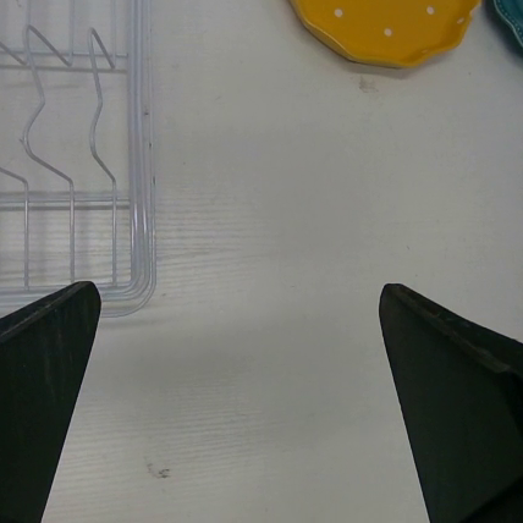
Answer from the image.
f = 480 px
- left/right shift for the dish rack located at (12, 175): left by 7.0 inches
- left/right shift for the yellow plate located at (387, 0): right by 4.8 inches
- the dish rack z distance from camera: 13.9 inches
